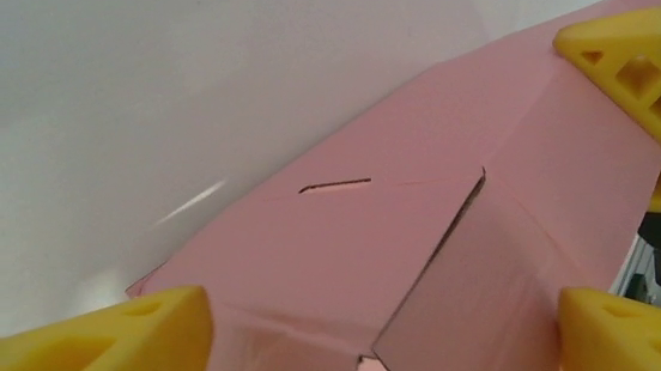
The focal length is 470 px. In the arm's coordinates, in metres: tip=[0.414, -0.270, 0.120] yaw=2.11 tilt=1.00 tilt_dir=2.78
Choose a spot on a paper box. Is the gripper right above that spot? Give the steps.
Paper box: pixel (456, 263)
Going straight down, the gripper lands at: (388, 309)
Gap right in the image: about 0.006 m
Gap up in the image: about 0.009 m
Image right, in the arm's axes = (cos(yaw), sin(yaw)) = (cos(2.11), sin(2.11)) = (-0.513, 0.858)
Image up, in the arm's axes = (-sin(yaw), cos(yaw)) = (-0.858, -0.513)
Move = gap right * image right + gap up * image up = 0.006 * (-0.513, 0.858) + 0.009 * (-0.858, -0.513) = (-0.011, 0.001) m
New position = tip + move = (0.414, -0.270) + (-0.011, 0.001) = (0.403, -0.269) m
Length of the move = sqrt((-0.011)^2 + 0.001^2) = 0.011 m
Lined up (within 0.02 m)? 0.011 < 0.02, so yes
